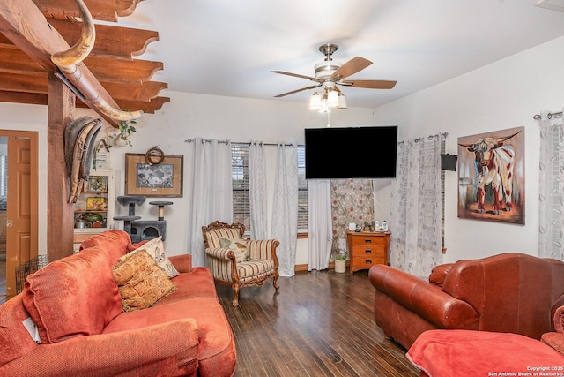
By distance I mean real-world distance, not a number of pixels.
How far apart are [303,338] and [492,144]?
2.88m

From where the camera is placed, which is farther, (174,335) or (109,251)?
(109,251)

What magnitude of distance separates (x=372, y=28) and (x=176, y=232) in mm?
3613

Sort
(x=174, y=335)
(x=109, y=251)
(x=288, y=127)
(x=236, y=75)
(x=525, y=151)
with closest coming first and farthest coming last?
(x=174, y=335)
(x=109, y=251)
(x=525, y=151)
(x=236, y=75)
(x=288, y=127)

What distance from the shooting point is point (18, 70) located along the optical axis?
2.70 metres

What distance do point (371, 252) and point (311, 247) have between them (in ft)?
3.08

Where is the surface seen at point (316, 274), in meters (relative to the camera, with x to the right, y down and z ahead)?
(0.55, 1.35, 5.25)

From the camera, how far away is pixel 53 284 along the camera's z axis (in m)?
1.60

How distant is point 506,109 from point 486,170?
667 mm

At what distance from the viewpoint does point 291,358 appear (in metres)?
2.64

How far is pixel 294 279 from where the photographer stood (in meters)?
4.96

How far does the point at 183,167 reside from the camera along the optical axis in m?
4.84

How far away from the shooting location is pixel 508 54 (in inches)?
135

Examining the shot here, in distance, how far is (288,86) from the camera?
448 cm

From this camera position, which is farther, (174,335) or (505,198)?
(505,198)

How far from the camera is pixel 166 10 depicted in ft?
8.41

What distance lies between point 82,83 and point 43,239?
2.82 metres

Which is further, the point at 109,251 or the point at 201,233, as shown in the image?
the point at 201,233

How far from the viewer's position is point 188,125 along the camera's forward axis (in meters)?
4.87

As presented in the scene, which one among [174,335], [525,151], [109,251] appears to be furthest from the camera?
[525,151]

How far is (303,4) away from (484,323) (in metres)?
2.55

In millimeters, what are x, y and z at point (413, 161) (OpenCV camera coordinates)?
(1875, -389, 4746)

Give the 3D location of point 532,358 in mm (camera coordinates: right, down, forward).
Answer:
(1220, 824, 1623)
